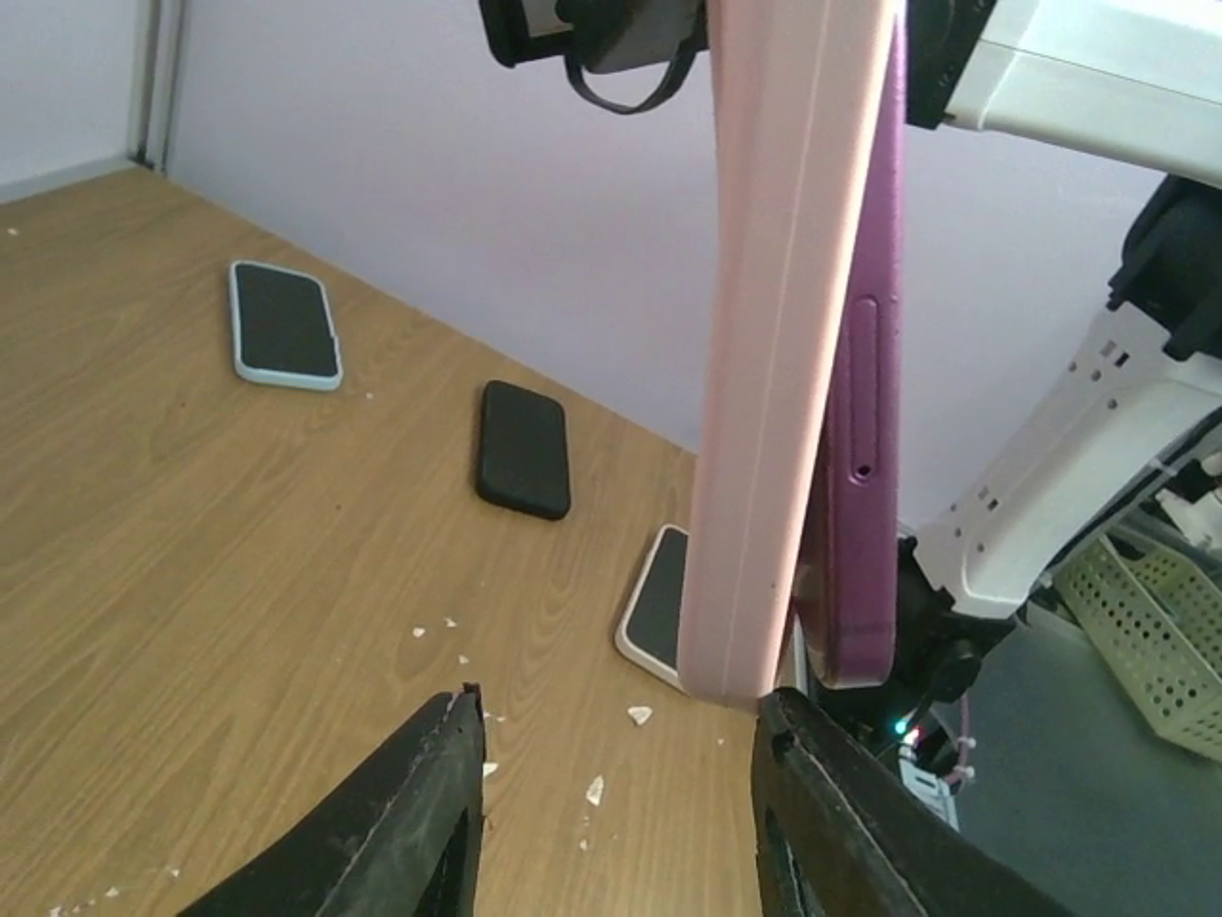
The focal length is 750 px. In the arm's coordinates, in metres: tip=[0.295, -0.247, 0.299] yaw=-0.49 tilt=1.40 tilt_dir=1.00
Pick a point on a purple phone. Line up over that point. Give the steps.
Purple phone: pixel (846, 554)
Spot straight below the gripper: (614, 735)
Error right in the picture ≈ 0.012 m
Error up in the picture ≈ 0.004 m
Picture right, in the arm's axes = (cos(yaw), sin(yaw)) = (cos(-0.49), sin(-0.49)) = (0.882, -0.471)
Picture up, in the arm's axes = (-sin(yaw), cos(yaw)) = (0.471, 0.882)
Move = error right · picture right + error up · picture up = 0.012 · (0.882, -0.471) + 0.004 · (0.471, 0.882) = (0.012, -0.002) m
Goal = tip + move = (0.295, -0.247) + (0.012, -0.002) = (0.307, -0.249) m
Length of the move = √(0.012² + (-0.002)²) = 0.012 m
Lined up to begin with (within 0.02 m)? 0.012 < 0.02, so yes
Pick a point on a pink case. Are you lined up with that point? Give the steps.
Pink case: pixel (799, 67)
Spot straight below the gripper: (614, 735)
Error right in the picture ≈ -0.017 m, ignoring height (the point only appears right of the landing spot because of the viewpoint)
Error up in the picture ≈ 0.011 m
Picture right, in the arm's axes = (cos(yaw), sin(yaw)) = (cos(-0.49), sin(-0.49)) = (0.882, -0.471)
Picture up, in the arm's axes = (-sin(yaw), cos(yaw)) = (0.471, 0.882)
Move = error right · picture right + error up · picture up = -0.017 · (0.882, -0.471) + 0.011 · (0.471, 0.882) = (-0.010, 0.018) m
Goal = tip + move = (0.295, -0.247) + (-0.010, 0.018) = (0.285, -0.229) m
Length of the move = √((-0.010)² + 0.018²) = 0.021 m
Lined up (within 0.02 m)? 0.021 ≥ 0.02, so no
